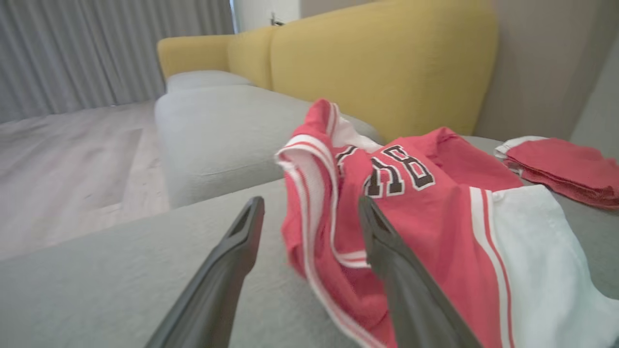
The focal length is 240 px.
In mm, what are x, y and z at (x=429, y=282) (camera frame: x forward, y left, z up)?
(68, -35, -28)

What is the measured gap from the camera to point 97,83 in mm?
2628

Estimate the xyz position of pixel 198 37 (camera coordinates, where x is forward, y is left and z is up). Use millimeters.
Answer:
(2297, 1104, 1457)

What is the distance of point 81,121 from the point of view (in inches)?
85.86

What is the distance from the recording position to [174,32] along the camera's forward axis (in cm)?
278.8

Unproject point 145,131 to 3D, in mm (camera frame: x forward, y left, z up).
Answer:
(1815, 1281, 417)

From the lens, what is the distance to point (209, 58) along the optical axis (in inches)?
92.16

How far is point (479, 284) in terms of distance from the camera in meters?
0.139

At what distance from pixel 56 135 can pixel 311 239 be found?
2695 millimetres

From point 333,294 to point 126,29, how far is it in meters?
3.674

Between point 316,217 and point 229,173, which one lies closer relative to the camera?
point 316,217

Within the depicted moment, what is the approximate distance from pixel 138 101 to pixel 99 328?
3614mm

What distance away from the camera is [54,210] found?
0.944 metres

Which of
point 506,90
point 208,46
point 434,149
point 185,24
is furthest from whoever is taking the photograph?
point 185,24

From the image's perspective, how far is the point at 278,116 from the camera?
688 millimetres

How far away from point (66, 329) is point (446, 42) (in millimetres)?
785

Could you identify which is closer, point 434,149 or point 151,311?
point 151,311

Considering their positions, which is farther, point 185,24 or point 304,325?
point 185,24

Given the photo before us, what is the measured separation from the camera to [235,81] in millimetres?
1649

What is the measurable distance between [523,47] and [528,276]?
2.520 ft

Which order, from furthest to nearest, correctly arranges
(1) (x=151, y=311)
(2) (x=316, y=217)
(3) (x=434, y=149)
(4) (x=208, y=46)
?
(4) (x=208, y=46) > (3) (x=434, y=149) > (1) (x=151, y=311) > (2) (x=316, y=217)

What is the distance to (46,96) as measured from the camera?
8.009 feet

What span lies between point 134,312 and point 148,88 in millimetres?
3558
